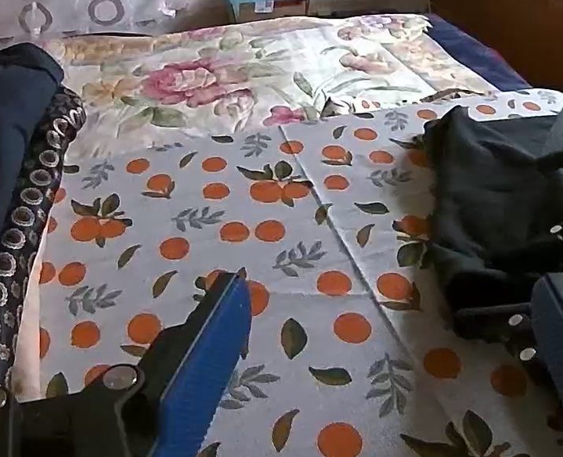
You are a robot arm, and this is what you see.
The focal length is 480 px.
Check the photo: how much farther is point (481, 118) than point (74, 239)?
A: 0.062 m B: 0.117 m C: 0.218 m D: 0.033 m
B

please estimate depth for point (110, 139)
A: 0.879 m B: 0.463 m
A

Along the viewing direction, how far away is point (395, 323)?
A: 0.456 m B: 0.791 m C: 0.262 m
C

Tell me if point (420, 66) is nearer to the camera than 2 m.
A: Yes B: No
A

